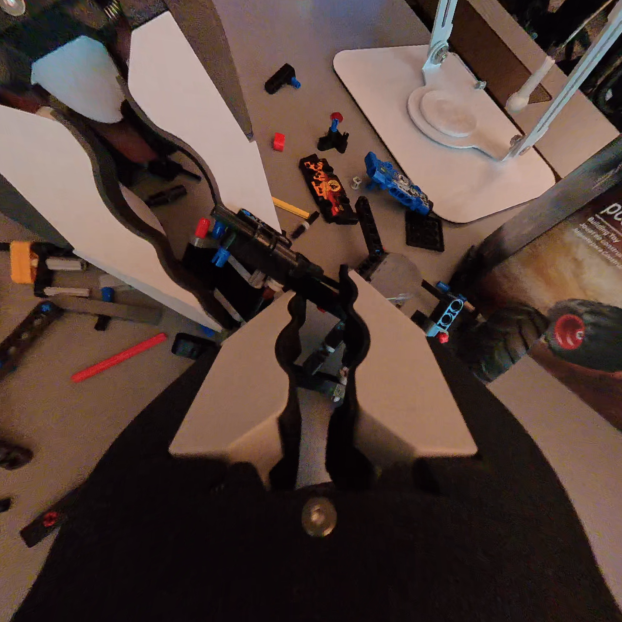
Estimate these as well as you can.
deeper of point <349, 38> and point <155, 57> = point <349, 38>
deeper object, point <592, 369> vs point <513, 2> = point <513, 2>
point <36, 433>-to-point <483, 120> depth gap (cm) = 16
